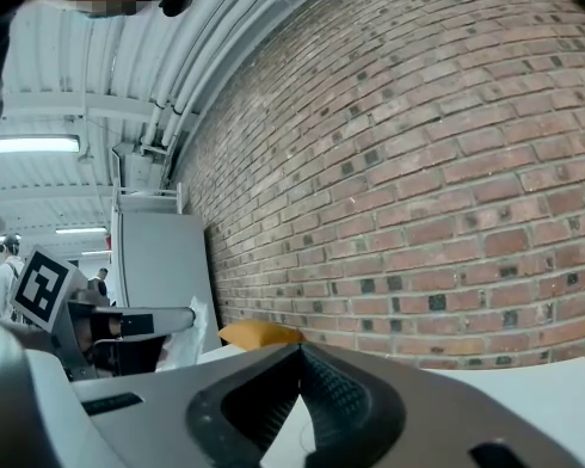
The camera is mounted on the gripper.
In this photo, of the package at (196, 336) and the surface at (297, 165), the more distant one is the surface at (297, 165).
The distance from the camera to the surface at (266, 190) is 79.5 centimetres.
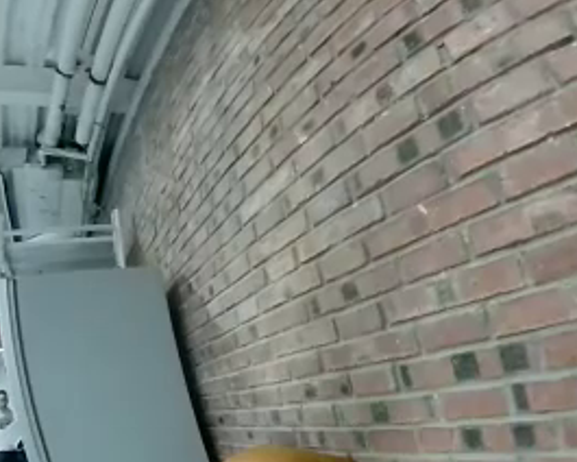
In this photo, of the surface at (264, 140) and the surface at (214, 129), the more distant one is the surface at (214, 129).
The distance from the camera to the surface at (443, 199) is 46.9 centimetres.
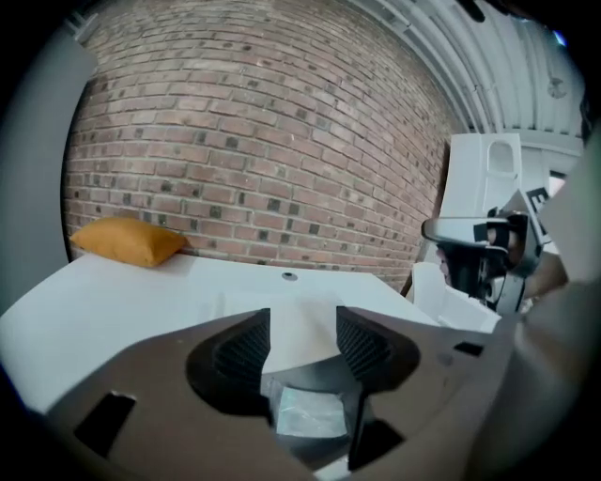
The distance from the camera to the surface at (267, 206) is 48.6 centimetres.
